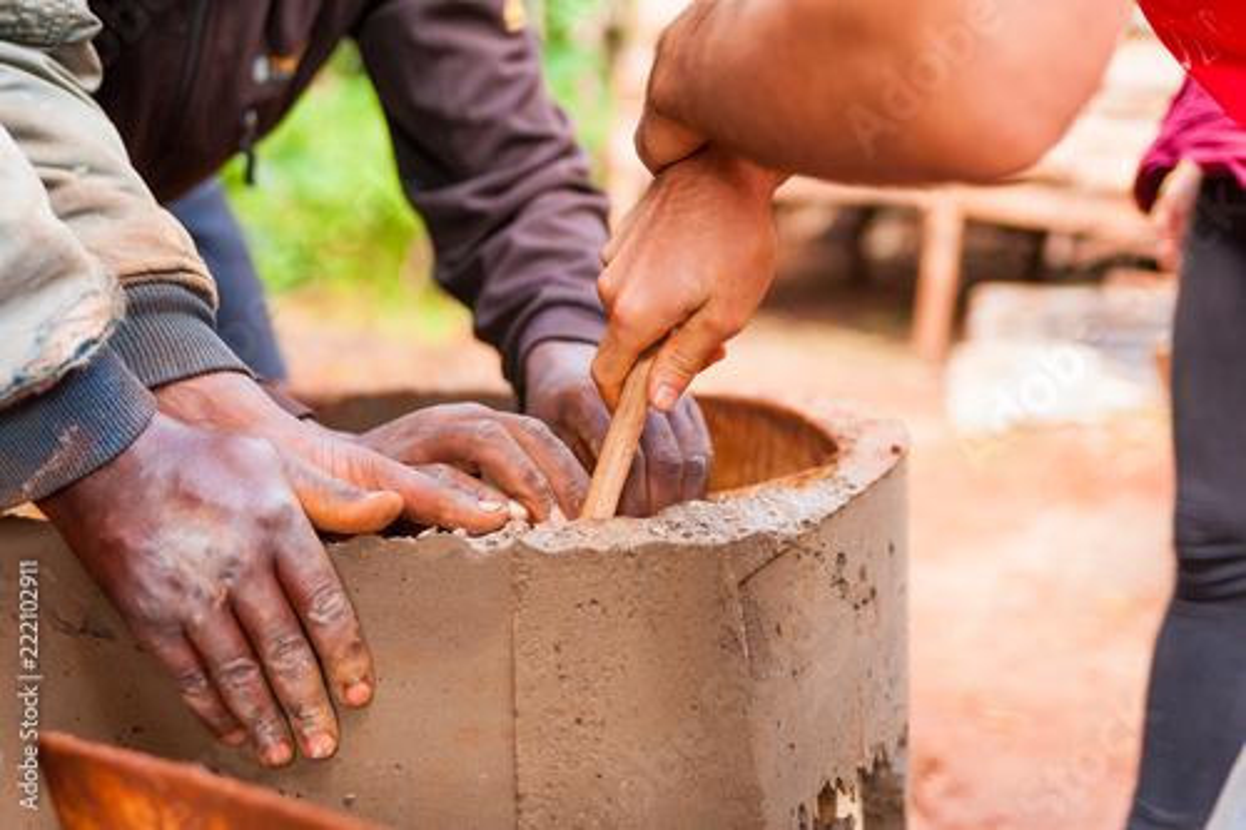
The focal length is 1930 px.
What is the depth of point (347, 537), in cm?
108.7
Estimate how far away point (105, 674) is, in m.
1.110
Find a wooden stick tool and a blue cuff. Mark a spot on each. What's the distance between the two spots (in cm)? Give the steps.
Wooden stick tool: pixel (619, 442), depth ≈ 114.2 cm
Blue cuff: pixel (170, 335), depth ≈ 110.3 cm
Gap in the image plane ≈ 26.4 cm
Depth gap = 114.2 − 110.3 = 3.9 cm
Distance = √(gap in the image plane² + depth gap²) = √(26.4² + 3.9²) = 26.7 cm
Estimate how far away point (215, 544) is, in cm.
103.2
